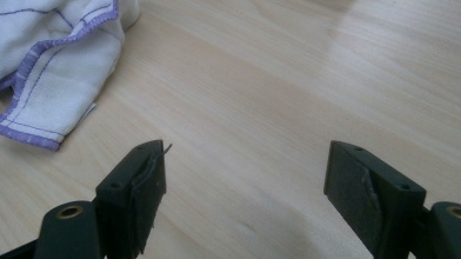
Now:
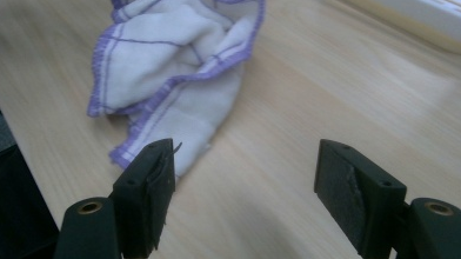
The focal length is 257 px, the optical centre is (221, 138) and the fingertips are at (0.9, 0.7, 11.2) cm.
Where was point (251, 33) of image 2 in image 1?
out of view
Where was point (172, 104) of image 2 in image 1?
[44, 69]
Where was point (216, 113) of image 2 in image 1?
[95, 73]
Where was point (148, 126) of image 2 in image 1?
[25, 93]
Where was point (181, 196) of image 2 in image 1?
[67, 151]
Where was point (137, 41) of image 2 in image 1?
[0, 14]
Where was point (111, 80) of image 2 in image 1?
out of view
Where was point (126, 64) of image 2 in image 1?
out of view
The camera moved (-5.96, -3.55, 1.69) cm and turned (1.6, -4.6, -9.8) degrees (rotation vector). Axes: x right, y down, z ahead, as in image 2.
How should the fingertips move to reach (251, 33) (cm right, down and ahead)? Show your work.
Match in image 1: out of view, so can't triangulate
Estimated depth ≈ 16.3 cm
Right of the camera = (x - centre x) · depth / focal length = (251 - 221) · 16.3 / 257 = 1.9 cm
Down from the camera = (y - centre y) · depth / focal length = (33 - 138) · 16.3 / 257 = -6.7 cm
Offset = (right, down, depth) - fingertips = (1.9, -6.7, 16.3) - (0.9, 0.7, 11.2) = (1.0, -7.4, 5.1) cm
Between the fingers? no
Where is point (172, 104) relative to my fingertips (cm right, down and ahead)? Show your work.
Match in image 1: (44, 69)
Lens distortion: small
Without the rotation = (44, 69) rotated by (-1.6, 4.6, 9.8) degrees = (87, 54)
Disparity in x = 87 - 172 = -85 px
Pixels from centre = 87 - 221 = -134 px
Depth = (focal length · move right - pixels from centre · move ahead) / disparity = (257 · (-5.96) - (-134) · 1.69) / (-85) = (-1531.72 - (-226.46)) / (-85) = -1305.26 / (-85) = 15.4 cm
Right of the camera = (x - centre x) · depth / focal length = (172 - 221) · 15.4 / 257 = -2.9 cm
Down from the camera = (y - centre y) · depth / focal length = (104 - 138) · 15.4 / 257 = -2.0 cm
Offset = (right, down, depth) - fingertips = (-2.9, -2.0, 15.4) - (0.9, 0.7, 11.2) = (-3.8, -2.7, 4.2) cm
Between the fingers? no
